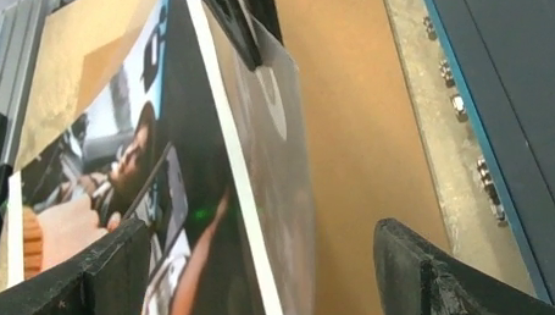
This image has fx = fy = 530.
### How far does the camera sit from the spot at (517, 56)? Answer in a sentence.
Measured from the camera, the spot at (517, 56) is 27.1 cm away.

### Which would the camera see as farther away: the spot at (364, 257) or the spot at (517, 175)? Answer in a sentence.
Between the spot at (364, 257) and the spot at (517, 175), the one lying at greater depth is the spot at (364, 257).

### Tell me how far into the scene the spot at (327, 0) sits, measured from the camera. Answer in a sentence.
In camera coordinates, the spot at (327, 0) has a depth of 41.3 cm.

### The spot at (322, 7) is less than 80 cm from camera, true? Answer yes or no.
yes

### am i right that the spot at (16, 79) is further from camera than the spot at (509, 125)
Answer yes or no.
yes

